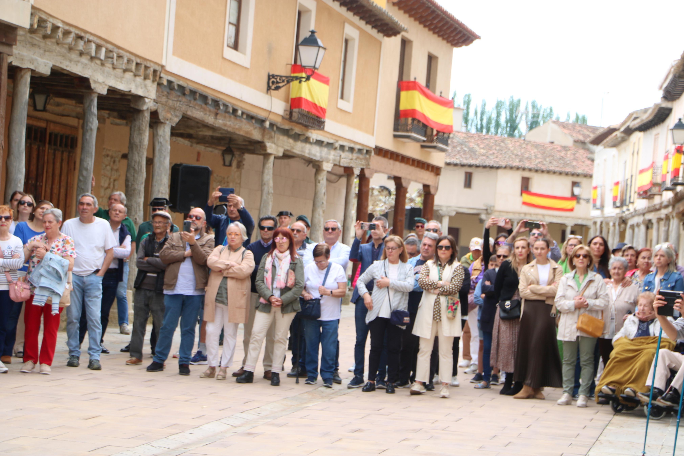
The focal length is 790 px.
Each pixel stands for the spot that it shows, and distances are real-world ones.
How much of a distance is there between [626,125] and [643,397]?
2834 cm

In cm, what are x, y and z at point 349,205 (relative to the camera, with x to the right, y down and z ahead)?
(18, -56, 1977)

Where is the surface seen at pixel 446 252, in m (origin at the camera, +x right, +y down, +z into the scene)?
(1.11, 0.26, 8.36)

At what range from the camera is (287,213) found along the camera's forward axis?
31.9 feet

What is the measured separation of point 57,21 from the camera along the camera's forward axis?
946cm

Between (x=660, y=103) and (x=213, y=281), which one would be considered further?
(x=660, y=103)

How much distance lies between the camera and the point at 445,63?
76.5 ft

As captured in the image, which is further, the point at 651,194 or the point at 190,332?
the point at 651,194

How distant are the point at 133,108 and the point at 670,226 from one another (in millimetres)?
21262

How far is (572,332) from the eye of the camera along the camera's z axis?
26.4 ft

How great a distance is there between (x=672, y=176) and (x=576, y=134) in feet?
94.8

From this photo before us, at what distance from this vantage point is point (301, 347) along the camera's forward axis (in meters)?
8.86

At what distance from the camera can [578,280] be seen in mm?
8164

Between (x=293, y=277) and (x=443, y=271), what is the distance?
1.60m

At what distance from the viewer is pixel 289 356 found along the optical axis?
34.6 feet

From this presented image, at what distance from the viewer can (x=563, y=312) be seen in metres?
8.15

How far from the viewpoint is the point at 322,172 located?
17.9m

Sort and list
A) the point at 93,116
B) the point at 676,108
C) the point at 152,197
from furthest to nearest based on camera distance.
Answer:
the point at 676,108 > the point at 152,197 > the point at 93,116

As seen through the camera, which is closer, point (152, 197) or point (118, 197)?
point (118, 197)

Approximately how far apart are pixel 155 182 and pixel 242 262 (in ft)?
15.3

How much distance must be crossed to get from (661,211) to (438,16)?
12.4 metres

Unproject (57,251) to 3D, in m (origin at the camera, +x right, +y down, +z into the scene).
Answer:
(-2.79, 0.23, 7.73)

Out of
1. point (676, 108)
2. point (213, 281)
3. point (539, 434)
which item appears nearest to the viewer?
point (539, 434)
